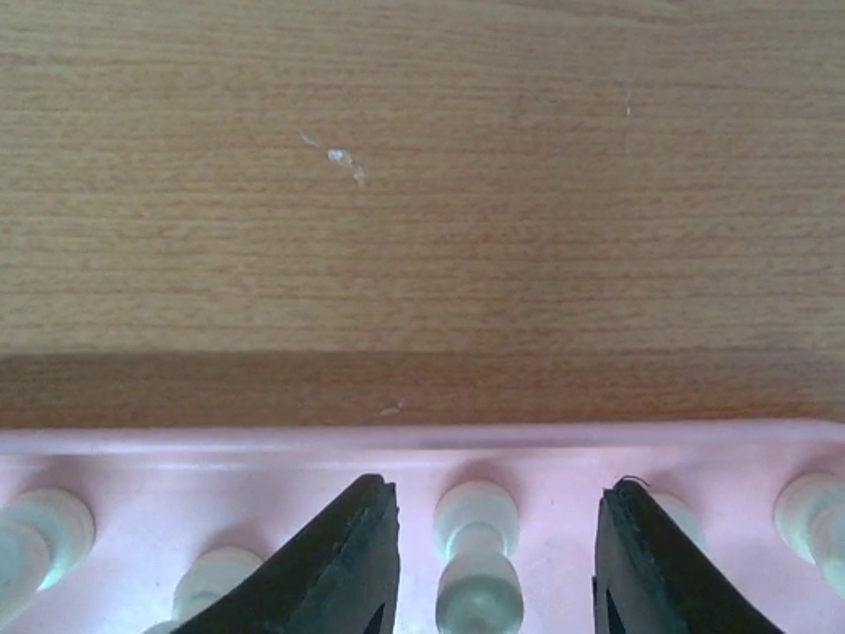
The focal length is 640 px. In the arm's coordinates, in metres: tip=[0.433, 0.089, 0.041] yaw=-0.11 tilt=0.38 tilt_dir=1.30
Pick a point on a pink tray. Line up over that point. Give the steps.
Pink tray: pixel (169, 496)
Where the gripper would land: (497, 457)
Offset right in the image ≈ -0.062 m
Offset up in the image ≈ -0.008 m
Image right, in the arm's axes = (cos(yaw), sin(yaw)) = (cos(-0.11), sin(-0.11)) = (0.994, -0.110)
Image up, in the arm's axes = (-sin(yaw), cos(yaw)) = (0.110, 0.994)
Move = offset right * image right + offset up * image up = -0.062 * (0.994, -0.110) + (-0.008) * (0.110, 0.994) = (-0.063, -0.001) m
New position = tip + move = (0.433, 0.089) + (-0.063, -0.001) = (0.370, 0.088) m
Distance to move = sqrt((-0.063)^2 + (-0.001)^2) = 0.063 m
Already lined up (within 0.02 m)? 0.063 >= 0.02, so no
